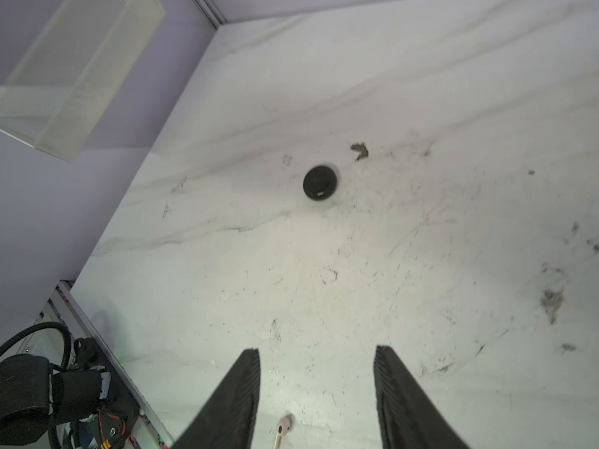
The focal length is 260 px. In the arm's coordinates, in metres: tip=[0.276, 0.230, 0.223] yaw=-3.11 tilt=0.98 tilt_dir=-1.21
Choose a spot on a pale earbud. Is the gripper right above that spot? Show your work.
Pale earbud: pixel (283, 427)
Spot straight below the gripper: (401, 352)
Offset right in the picture ≈ -0.131 m
Offset up in the picture ≈ -0.070 m
Picture right, in the arm's axes = (cos(yaw), sin(yaw)) = (cos(-3.11), sin(-3.11)) = (-1.000, -0.032)
Picture up, in the arm's axes = (-sin(yaw), cos(yaw)) = (0.032, -1.000)
Move = offset right · picture right + offset up · picture up = -0.131 · (-1.000, -0.032) + (-0.070) · (0.032, -1.000) = (0.129, 0.074) m
New position = tip + move = (0.276, 0.230) + (0.129, 0.074) = (0.405, 0.304) m
Length of the move = √(0.129² + 0.074²) = 0.149 m
Lined up (within 0.02 m)? 0.149 ≥ 0.02, so no
